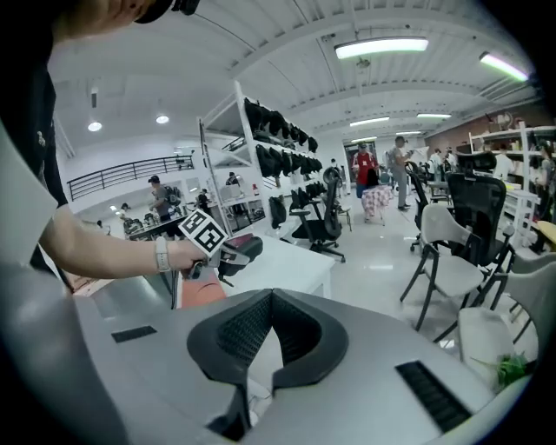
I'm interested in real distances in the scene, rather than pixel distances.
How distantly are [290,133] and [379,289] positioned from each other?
1960 millimetres

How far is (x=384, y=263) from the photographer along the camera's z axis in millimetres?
1243

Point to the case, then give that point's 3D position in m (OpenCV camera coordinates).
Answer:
[245, 249], at (-0.095, 0.086, 0.393)

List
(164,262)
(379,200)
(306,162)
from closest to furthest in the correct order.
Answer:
(164,262)
(306,162)
(379,200)

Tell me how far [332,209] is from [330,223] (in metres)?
0.158

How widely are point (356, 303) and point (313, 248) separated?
925 millimetres

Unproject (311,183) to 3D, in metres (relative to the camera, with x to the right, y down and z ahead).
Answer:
(0.544, -0.576, 1.961)

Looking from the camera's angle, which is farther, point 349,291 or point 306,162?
point 306,162

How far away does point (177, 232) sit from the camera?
2.391m

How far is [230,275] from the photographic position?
37.1 centimetres

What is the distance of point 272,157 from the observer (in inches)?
38.68

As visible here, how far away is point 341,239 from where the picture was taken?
202.4 cm

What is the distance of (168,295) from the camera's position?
3.693 ft

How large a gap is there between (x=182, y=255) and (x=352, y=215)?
3.391 m

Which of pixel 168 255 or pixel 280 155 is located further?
pixel 280 155

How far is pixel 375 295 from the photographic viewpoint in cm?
92.6

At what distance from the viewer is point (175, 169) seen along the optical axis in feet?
14.842

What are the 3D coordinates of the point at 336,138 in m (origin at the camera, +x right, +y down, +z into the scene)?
(2.421, -3.307, 4.510)
